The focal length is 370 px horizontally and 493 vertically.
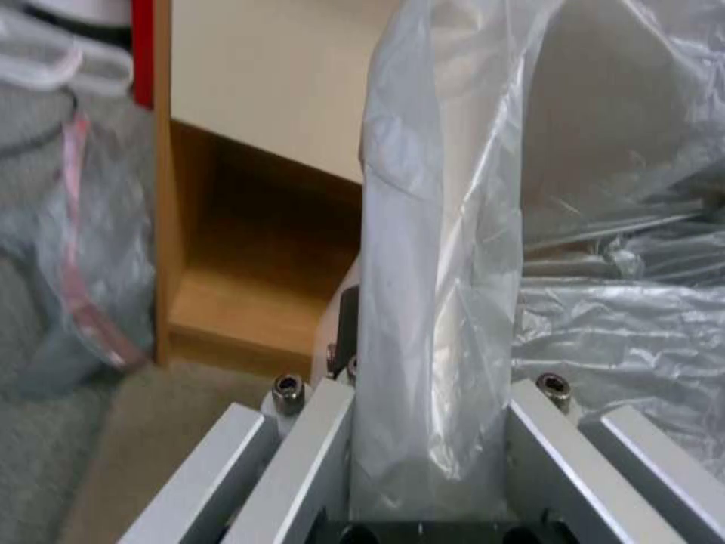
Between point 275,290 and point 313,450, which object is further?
point 275,290

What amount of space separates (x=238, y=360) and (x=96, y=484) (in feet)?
0.59

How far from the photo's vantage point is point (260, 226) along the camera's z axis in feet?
1.95

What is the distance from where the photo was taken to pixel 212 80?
0.30 meters

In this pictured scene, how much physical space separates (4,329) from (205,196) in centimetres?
26.0

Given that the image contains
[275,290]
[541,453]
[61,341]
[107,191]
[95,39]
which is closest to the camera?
[541,453]

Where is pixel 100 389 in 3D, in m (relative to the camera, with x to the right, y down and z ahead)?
(-0.316, 0.107, 0.437)

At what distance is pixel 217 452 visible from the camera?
0.08 m

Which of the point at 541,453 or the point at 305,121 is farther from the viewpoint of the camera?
the point at 305,121

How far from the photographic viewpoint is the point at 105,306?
1.210 feet

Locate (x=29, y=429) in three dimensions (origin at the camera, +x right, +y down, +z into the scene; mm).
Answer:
(-356, 127, 388)

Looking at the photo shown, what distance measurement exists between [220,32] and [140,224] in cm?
22.2

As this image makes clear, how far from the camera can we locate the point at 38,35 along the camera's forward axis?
30.00 inches

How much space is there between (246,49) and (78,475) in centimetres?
37.1

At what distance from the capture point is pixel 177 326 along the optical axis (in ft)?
1.46

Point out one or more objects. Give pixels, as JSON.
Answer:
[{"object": "grey film", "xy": [438, 302]}]

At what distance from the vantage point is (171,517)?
0.07 m

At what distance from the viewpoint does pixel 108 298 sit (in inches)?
14.65
